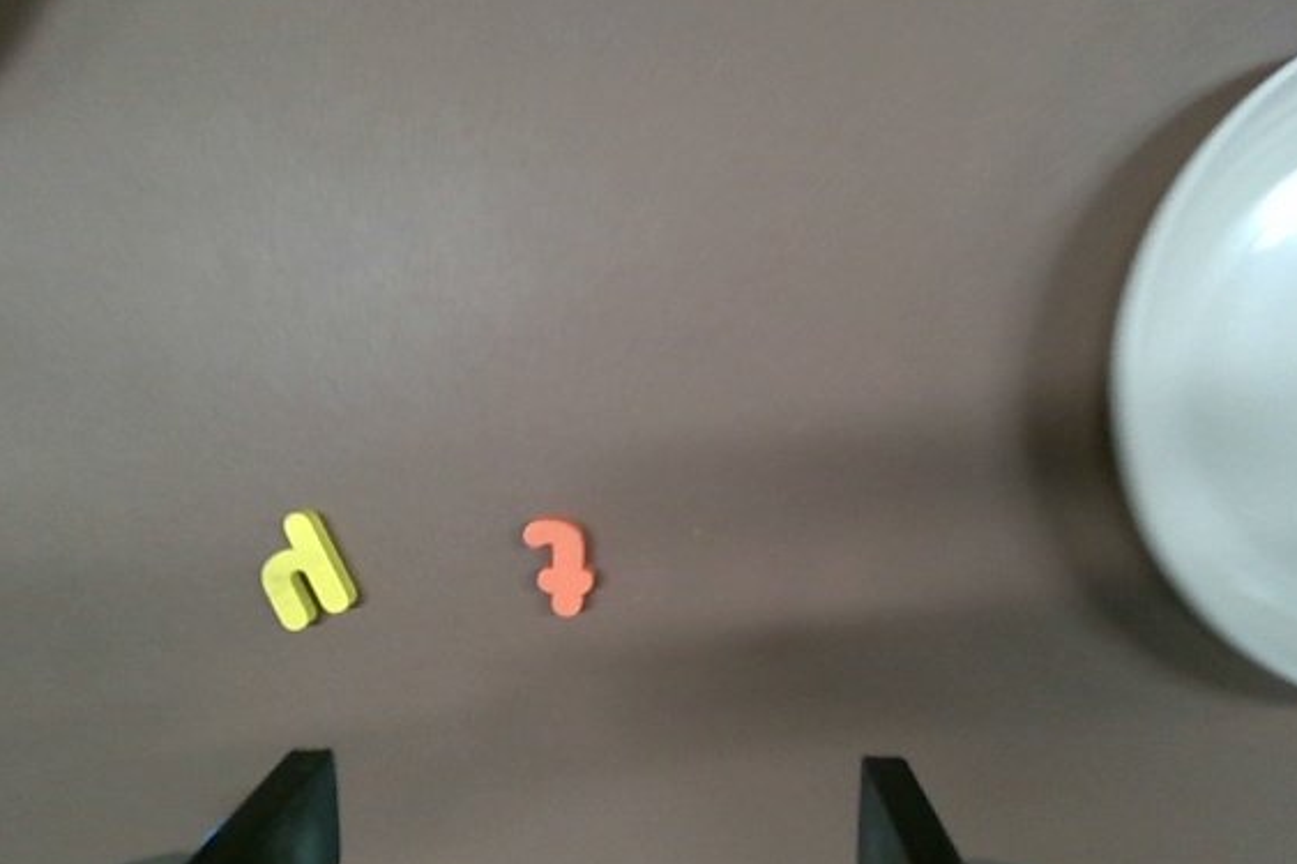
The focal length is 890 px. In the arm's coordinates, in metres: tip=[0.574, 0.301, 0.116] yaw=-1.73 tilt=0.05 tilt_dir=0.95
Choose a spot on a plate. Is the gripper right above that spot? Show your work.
Plate: at (1254, 332)
Going straight down, the gripper lands at: (644, 607)
Offset right in the picture ≈ 0.180 m
Offset up in the picture ≈ 0.084 m
Picture right, in the arm's axes = (cos(yaw), sin(yaw)) = (cos(-1.73), sin(-1.73)) = (-0.159, -0.987)
Picture up, in the arm's axes = (-sin(yaw), cos(yaw)) = (0.987, -0.159)
Move = offset right × picture right + offset up × picture up = 0.180 × (-0.159, -0.987) + 0.084 × (0.987, -0.159) = (0.054, -0.191) m
Goal = tip + move = (0.574, 0.301) + (0.054, -0.191) = (0.628, 0.110) m
Length of the move = √(0.054² + (-0.191)²) = 0.198 m
Lined up (within 0.02 m)? 0.198 ≥ 0.02, so no
